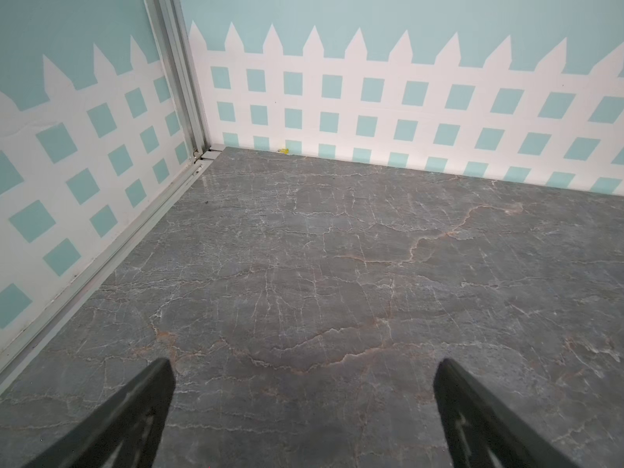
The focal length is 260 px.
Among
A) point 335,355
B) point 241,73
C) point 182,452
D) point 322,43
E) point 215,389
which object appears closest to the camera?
point 182,452

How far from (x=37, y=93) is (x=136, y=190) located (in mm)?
147

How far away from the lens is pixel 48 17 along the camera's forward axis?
0.23 meters

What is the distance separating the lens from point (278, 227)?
1.002 ft

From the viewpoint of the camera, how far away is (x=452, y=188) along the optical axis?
368 millimetres

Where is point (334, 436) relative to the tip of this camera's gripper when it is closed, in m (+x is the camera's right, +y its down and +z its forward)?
(0.019, 0.073, 0.077)

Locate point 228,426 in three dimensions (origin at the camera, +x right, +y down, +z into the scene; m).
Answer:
(-0.055, 0.117, 0.172)

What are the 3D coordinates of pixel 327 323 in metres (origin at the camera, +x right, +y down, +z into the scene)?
(0.013, 0.071, 0.225)

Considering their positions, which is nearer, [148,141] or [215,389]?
[215,389]

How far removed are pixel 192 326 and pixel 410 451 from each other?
0.18 m

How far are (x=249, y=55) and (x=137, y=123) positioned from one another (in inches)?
7.35

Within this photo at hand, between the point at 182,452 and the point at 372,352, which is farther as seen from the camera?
the point at 372,352

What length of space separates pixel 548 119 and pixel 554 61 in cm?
7.0

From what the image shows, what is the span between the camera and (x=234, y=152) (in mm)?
426

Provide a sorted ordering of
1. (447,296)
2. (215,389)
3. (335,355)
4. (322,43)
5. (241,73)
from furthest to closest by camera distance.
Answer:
(241,73), (322,43), (447,296), (335,355), (215,389)

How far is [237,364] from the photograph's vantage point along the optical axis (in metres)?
0.20

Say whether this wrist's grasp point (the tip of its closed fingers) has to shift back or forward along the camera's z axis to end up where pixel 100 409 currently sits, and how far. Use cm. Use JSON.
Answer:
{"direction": "back", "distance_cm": 2.7}

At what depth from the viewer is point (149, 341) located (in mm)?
208

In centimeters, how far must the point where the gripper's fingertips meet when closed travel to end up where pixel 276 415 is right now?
10.7

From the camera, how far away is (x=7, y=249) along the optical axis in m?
0.23

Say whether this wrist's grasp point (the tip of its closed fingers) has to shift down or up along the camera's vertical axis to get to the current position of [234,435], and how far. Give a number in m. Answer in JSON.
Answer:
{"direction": "down", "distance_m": 0.072}

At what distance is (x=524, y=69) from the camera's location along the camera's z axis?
33.8cm

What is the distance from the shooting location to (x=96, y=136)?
29.6 cm

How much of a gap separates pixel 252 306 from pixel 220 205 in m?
0.15

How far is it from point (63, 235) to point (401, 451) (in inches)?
14.51

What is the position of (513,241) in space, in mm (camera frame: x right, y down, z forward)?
(224, 8, 300)

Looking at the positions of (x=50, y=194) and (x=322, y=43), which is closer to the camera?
(x=50, y=194)
